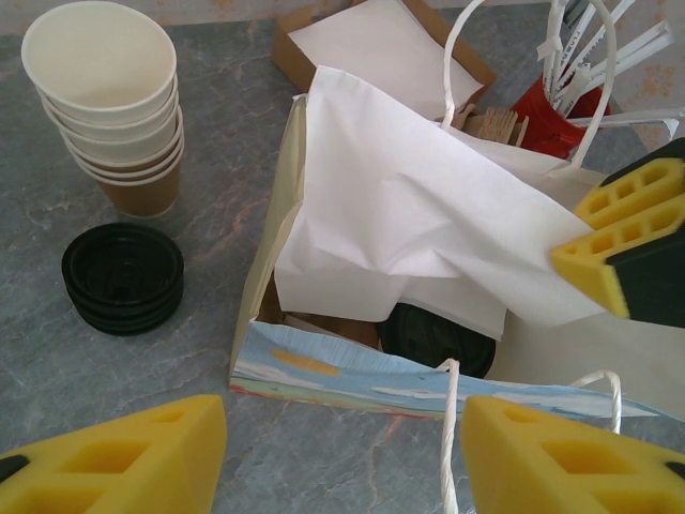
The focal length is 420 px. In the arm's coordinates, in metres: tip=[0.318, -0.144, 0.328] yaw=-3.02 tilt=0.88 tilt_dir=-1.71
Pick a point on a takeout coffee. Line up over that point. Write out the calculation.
Takeout coffee: pixel (434, 337)
Spot straight below the gripper: (240, 427)
Gap right in the image ≈ 0.125 m
Gap up in the image ≈ 0.061 m
Image right, in the arm's axes = (cos(yaw), sin(yaw)) = (cos(-3.02), sin(-3.02)) = (-0.993, -0.121)
Image up, in the arm's axes = (-sin(yaw), cos(yaw)) = (0.121, -0.993)
Move = gap right * image right + gap up * image up = 0.125 * (-0.993, -0.121) + 0.061 * (0.121, -0.993) = (-0.117, -0.076) m
New position = tip + move = (0.318, -0.144) + (-0.117, -0.076) = (0.201, -0.220) m
Length of the move = sqrt((-0.117)^2 + (-0.076)^2) = 0.140 m
Lined up already (within 0.02 m)? 0.140 >= 0.02, so no
